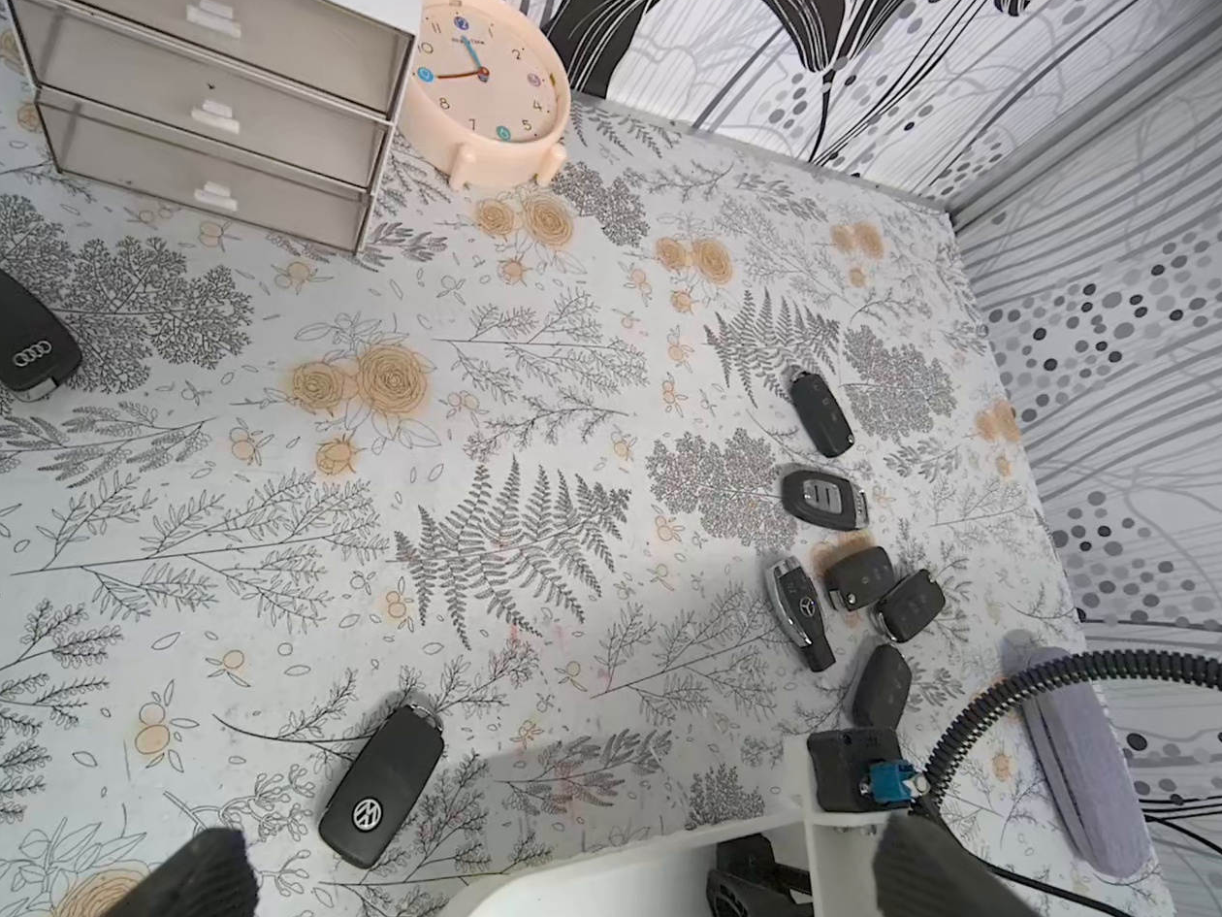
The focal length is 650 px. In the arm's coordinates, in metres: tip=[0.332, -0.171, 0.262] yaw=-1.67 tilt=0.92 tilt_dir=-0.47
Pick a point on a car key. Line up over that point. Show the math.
Car key: at (377, 793)
Where the gripper would land: (322, 781)
Error right in the picture ≈ 0.022 m
Error up in the picture ≈ -0.004 m
Picture right, in the arm's axes = (cos(yaw), sin(yaw)) = (cos(-1.67), sin(-1.67)) = (-0.099, -0.995)
Picture up, in the arm's axes = (-sin(yaw), cos(yaw)) = (0.995, -0.099)
Move = error right * picture right + error up * picture up = 0.022 * (-0.099, -0.995) + (-0.004) * (0.995, -0.099) = (-0.006, -0.021) m
Goal = tip + move = (0.332, -0.171) + (-0.006, -0.021) = (0.326, -0.192) m
Distance to move = sqrt((-0.006)^2 + (-0.021)^2) = 0.022 m
Lined up to begin with (within 0.02 m)? 0.022 >= 0.02, so no
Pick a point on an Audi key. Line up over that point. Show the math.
Audi key: at (15, 336)
Where the gripper would land: (322, 781)
Error right in the picture ≈ -0.154 m
Error up in the picture ≈ 0.174 m
Picture right, in the arm's axes = (cos(yaw), sin(yaw)) = (cos(-1.67), sin(-1.67)) = (-0.099, -0.995)
Picture up, in the arm's axes = (-sin(yaw), cos(yaw)) = (0.995, -0.099)
Move = error right * picture right + error up * picture up = -0.154 * (-0.099, -0.995) + 0.174 * (0.995, -0.099) = (0.188, 0.136) m
Goal = tip + move = (0.332, -0.171) + (0.188, 0.136) = (0.520, -0.035) m
Distance to move = sqrt(0.188^2 + 0.136^2) = 0.232 m
Lined up to begin with (within 0.02 m)? 0.232 >= 0.02, so no
